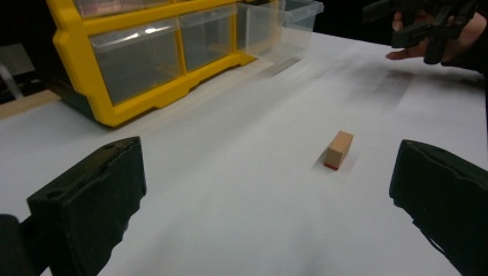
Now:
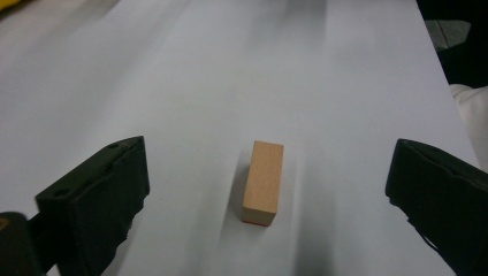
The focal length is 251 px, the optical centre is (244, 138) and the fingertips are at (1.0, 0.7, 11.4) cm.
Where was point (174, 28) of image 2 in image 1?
[307, 87]
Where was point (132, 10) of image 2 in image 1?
[287, 77]
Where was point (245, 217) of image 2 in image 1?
[327, 160]
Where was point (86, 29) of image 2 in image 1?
[261, 81]
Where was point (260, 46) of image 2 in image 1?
[354, 102]
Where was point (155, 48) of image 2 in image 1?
[295, 94]
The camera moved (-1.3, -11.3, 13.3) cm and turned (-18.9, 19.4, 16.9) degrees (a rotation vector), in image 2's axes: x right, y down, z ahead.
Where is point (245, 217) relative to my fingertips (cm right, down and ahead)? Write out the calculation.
In image 1: (327, 160)
Lens distortion: small
Corrected for the turn = (327, 160) rotated by (18.9, -19.4, -16.9) degrees = (231, 65)
Disparity in y = 65 - 217 = -152 px
Pixels from centre = 65 - 138 = -73 px
Depth = (focal length * move down - pixels from centre * move ahead) / disparity = (251 * (-11.3) - (-73) * 13.3) / (-152) = (-2836.3 - (-970.9)) / (-152) = -1865.4 / (-152) = 12.3 cm
Right of the camera = (x - centre x) * depth / focal length = (245 - 244) * 12.3 / 251 = 0.0 cm
Down from the camera = (y - centre y) * depth / focal length = (217 - 138) * 12.3 / 251 = 3.9 cm
From the fingertips = (right, down, depth) - fingertips = (0.0, 3.9, 12.3) - (1.0, 0.7, 11.4) = (-1.0, 3.2, 0.9) cm
Between the fingers? no
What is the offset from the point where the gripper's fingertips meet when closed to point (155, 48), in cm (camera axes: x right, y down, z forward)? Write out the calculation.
In image 1: (295, 94)
Lens distortion: small
Corrected for the turn = (295, 94) rotated by (18.9, -19.4, -16.9) degrees = (180, -1)
Disparity in y = -1 - 48 = -49 px
Pixels from centre = -1 - 138 = -139 px
Depth = (focal length * move down - pixels from centre * move ahead) / disparity = (251 * (-11.3) - (-139) * 13.3) / (-49) = (-2836.3 - (-1848.7)) / (-49) = -987.6 / (-49) = 20.2 cm
Right of the camera = (x - centre x) * depth / focal length = (155 - 244) * 20.2 / 251 = -7.2 cm
Down from the camera = (y - centre y) * depth / focal length = (48 - 138) * 20.2 / 251 = -7.2 cm
From the fingertips = (right, down, depth) - fingertips = (-7.2, -7.2, 20.2) - (1.0, 0.7, 11.4) = (-8.2, -7.9, 8.8) cm
Between the fingers? no
